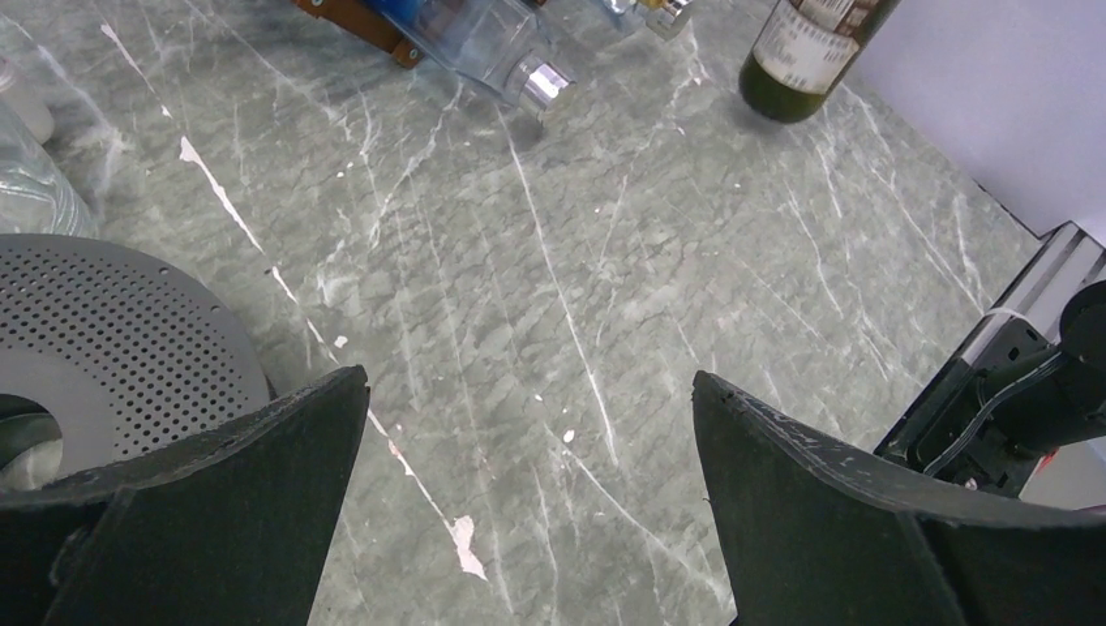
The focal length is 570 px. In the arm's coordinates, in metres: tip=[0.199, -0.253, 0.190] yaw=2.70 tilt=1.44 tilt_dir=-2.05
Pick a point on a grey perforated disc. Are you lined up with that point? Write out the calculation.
Grey perforated disc: pixel (124, 346)
Where the gripper would land if it went straight down: (450, 516)
Error right in the picture ≈ -0.147 m
Error up in the picture ≈ 0.044 m
Picture right, in the arm's axes = (cos(yaw), sin(yaw)) = (cos(2.70), sin(2.70)) = (-0.904, 0.427)
Picture up, in the arm's axes = (-sin(yaw), cos(yaw)) = (-0.427, -0.904)
Move = error right · picture right + error up · picture up = -0.147 · (-0.904, 0.427) + 0.044 · (-0.427, -0.904) = (0.114, -0.103) m
Target = tip + move = (0.199, -0.253) + (0.114, -0.103) = (0.313, -0.356) m
Length of the move = √(0.114² + (-0.103)²) = 0.154 m
Lined up (within 0.02 m)? 0.154 ≥ 0.02, so no
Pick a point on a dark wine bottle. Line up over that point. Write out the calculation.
Dark wine bottle: pixel (815, 35)
Where the gripper would land if it went straight down: (450, 516)
Error right in the picture ≈ 0.213 m
Error up in the picture ≈ 0.322 m
Picture right, in the arm's axes = (cos(yaw), sin(yaw)) = (cos(2.70), sin(2.70)) = (-0.904, 0.427)
Picture up, in the arm's axes = (-sin(yaw), cos(yaw)) = (-0.427, -0.904)
Move = error right · picture right + error up · picture up = 0.213 · (-0.904, 0.427) + 0.322 · (-0.427, -0.904) = (-0.330, -0.200) m
Target = tip + move = (0.199, -0.253) + (-0.330, -0.200) = (-0.131, -0.453) m
Length of the move = √((-0.330)² + (-0.200)²) = 0.386 m
Lined up already (within 0.02 m)? 0.386 ≥ 0.02, so no
